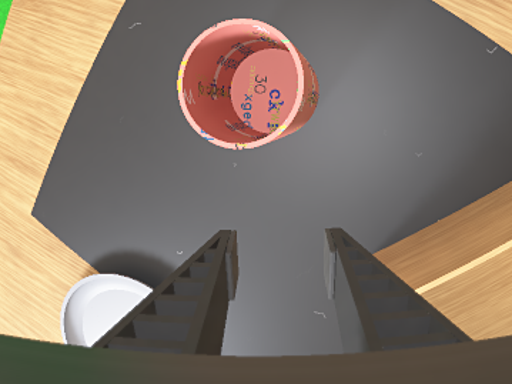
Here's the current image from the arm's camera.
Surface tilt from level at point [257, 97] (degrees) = 0
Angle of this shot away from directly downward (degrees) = 17
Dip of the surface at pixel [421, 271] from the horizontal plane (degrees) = 90
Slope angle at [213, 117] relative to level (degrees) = 89
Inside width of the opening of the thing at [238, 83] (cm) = 6.0
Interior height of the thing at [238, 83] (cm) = 8.0
